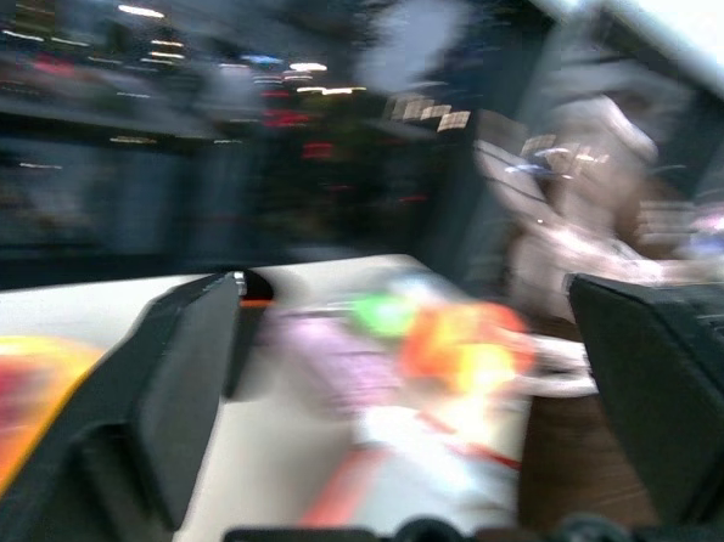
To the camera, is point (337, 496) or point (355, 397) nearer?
point (337, 496)

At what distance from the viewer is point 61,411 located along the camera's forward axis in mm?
62

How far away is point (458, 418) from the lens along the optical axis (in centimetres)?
49.0

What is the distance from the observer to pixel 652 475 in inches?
2.94

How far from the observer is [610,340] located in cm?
8.9

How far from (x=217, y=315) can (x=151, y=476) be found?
0.112 ft

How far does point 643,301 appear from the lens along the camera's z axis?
8.1 cm

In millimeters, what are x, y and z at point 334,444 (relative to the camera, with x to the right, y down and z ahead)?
(-23, 142, 396)

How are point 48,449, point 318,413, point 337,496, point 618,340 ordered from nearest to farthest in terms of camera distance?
point 48,449
point 618,340
point 337,496
point 318,413

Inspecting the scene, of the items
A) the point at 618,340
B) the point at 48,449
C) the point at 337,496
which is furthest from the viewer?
the point at 337,496

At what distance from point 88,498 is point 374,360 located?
38.6 centimetres

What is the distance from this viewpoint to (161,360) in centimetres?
6.8

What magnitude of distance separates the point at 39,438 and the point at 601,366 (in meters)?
0.092

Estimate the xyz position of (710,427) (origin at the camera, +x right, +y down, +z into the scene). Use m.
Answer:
(0.046, 0.021, 0.063)

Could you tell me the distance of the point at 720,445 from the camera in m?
0.062

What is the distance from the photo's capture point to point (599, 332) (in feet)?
0.308

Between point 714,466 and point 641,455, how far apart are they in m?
0.015

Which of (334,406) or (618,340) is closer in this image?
(618,340)

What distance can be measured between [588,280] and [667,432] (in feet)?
0.124

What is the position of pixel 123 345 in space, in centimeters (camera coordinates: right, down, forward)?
(-3.5, 1.1, 7.1)

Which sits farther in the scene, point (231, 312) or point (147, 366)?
point (231, 312)

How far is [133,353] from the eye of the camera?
69 millimetres
